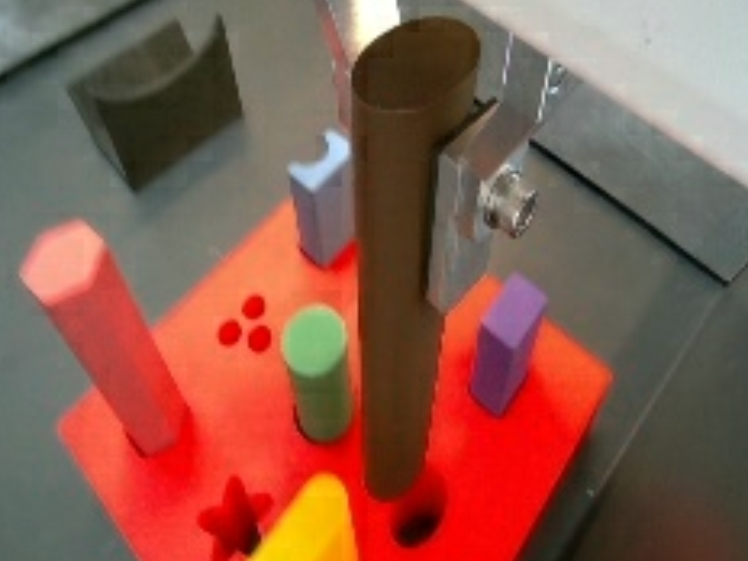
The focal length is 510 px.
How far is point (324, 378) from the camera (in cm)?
24.1
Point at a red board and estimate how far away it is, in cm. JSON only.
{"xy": [175, 504], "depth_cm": 26.4}
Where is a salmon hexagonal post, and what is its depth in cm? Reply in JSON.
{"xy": [104, 336], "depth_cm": 21.9}
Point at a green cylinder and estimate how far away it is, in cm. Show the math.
Location: (320, 375)
Edge pixels: (293, 375), (347, 372)
Apparent size = sqrt((347 - 293)^2 + (375 - 372)^2) = 54 px
True size ≈ 2.7 cm
Distance = focal length * true size / apparent size = 510 * 2.7 / 54 = 25.5 cm
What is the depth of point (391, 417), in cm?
17.8
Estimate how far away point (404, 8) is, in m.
0.528
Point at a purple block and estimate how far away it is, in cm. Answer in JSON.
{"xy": [507, 343], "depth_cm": 24.2}
